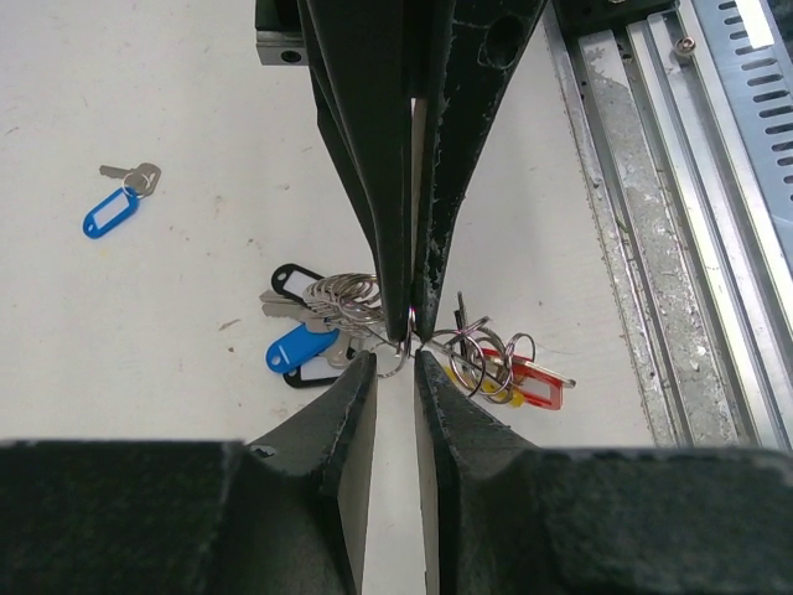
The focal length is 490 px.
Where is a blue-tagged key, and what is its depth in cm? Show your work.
Position in the image: (299, 346)
Edges: (292, 331), (310, 359)
Span in pixels = √((310 - 292)² + (359 - 331)²) = 33 px
Physical span ≈ 2.0 cm
Distance from the camera = focal length · physical span / span in pixels = 490 · 2.0 / 33 = 29.7 cm
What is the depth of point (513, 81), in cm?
30.8
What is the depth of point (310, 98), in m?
0.34
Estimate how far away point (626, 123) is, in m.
0.29
